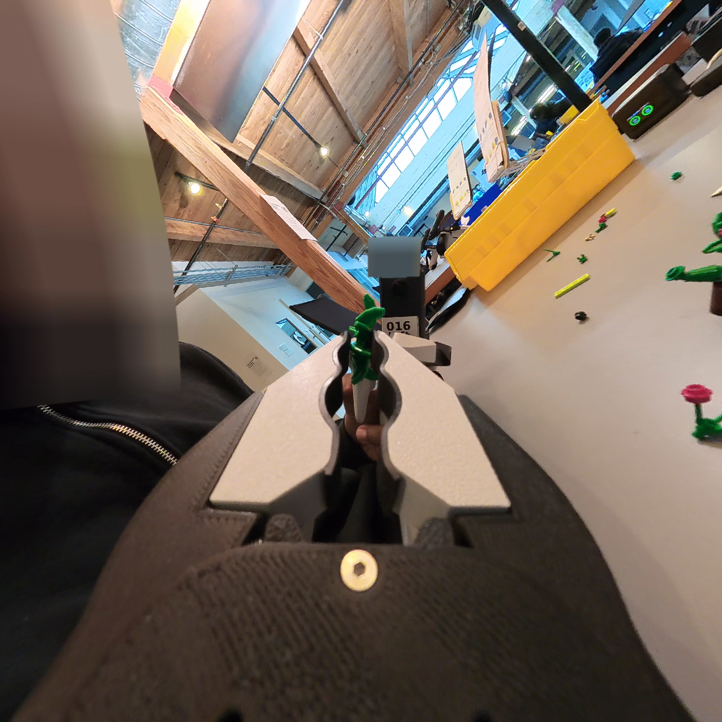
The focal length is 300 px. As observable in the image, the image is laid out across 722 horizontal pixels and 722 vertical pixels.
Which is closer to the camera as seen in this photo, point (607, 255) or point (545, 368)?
point (545, 368)

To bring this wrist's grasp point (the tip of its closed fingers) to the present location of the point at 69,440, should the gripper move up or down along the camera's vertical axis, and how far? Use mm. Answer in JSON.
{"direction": "down", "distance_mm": 67}

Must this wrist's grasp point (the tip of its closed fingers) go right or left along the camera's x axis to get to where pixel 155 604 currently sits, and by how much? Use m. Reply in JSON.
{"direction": "left", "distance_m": 0.031}

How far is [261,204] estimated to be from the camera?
2.01m

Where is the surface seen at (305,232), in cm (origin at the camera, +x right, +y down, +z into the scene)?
(-39.7, -91.0, 215.3)

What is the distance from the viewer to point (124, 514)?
191mm

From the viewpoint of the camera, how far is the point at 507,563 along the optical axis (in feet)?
0.18

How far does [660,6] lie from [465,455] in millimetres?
5351

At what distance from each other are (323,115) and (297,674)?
5811 mm

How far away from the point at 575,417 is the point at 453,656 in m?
0.17

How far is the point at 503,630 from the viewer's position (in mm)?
43

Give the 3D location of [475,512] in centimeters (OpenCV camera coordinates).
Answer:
(2.4, 3.2, 6.3)

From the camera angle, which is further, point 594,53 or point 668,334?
point 594,53

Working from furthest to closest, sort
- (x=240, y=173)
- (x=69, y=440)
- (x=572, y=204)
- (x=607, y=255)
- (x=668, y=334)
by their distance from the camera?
(x=240, y=173) → (x=572, y=204) → (x=607, y=255) → (x=69, y=440) → (x=668, y=334)

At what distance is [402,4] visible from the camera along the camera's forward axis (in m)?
3.69

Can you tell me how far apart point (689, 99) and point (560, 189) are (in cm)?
22.9

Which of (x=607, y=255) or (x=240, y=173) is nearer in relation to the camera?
(x=607, y=255)

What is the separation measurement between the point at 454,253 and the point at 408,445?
1.693ft

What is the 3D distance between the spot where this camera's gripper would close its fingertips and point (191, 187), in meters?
4.33

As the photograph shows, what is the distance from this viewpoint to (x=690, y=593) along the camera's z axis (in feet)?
0.29

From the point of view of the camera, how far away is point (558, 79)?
1279 mm

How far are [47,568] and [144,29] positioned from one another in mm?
2477

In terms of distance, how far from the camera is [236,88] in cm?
206.0

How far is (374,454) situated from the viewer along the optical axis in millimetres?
264

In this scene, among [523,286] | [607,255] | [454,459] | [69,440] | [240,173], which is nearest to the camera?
[454,459]

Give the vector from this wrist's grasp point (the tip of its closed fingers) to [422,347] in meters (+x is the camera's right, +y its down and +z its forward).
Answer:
(0.040, 0.005, 0.046)

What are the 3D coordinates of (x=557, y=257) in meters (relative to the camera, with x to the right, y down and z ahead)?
(0.257, -0.136, 0.397)
